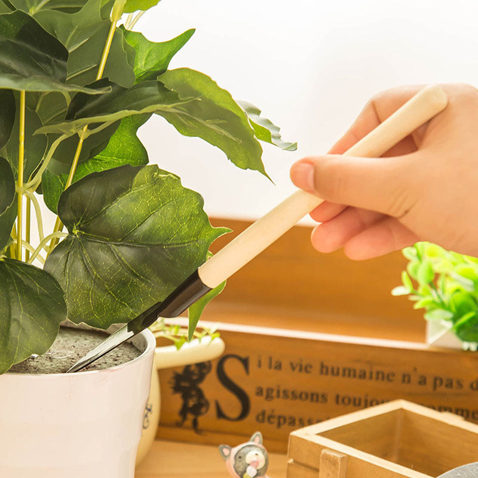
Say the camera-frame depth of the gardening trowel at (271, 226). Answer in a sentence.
From the lens, the gardening trowel at (271, 226) is about 0.475 m away.
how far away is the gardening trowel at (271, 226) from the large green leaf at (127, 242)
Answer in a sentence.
Measured in 3D, the distance from the large green leaf at (127, 242) to the gardening trowel at (271, 226) is 0.071 m.
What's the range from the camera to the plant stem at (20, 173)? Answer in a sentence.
The camera sees the plant stem at (20, 173) at a depth of 0.485 m.
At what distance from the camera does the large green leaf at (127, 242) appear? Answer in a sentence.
Relative to the camera, the large green leaf at (127, 242) sits at a depth of 0.492 m.
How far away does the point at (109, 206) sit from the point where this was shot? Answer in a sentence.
In camera coordinates, the point at (109, 206) has a depth of 0.486 m.
